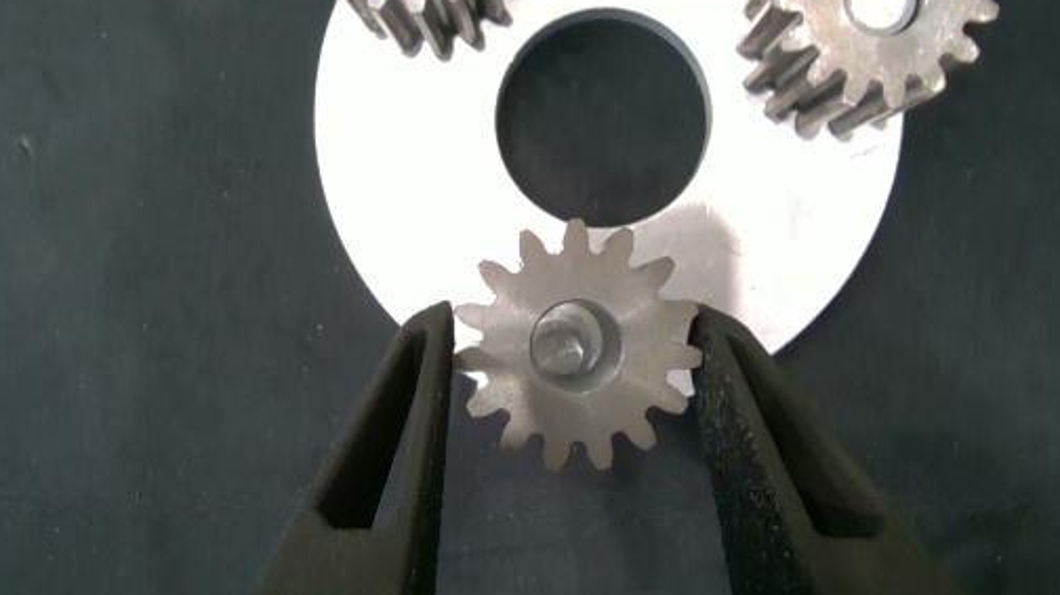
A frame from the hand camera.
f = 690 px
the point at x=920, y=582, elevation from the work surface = 4.1 inches.
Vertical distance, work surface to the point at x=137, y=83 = 0.0 inches.
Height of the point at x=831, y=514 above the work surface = 3.5 inches.
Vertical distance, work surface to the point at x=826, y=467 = 3.4 inches.
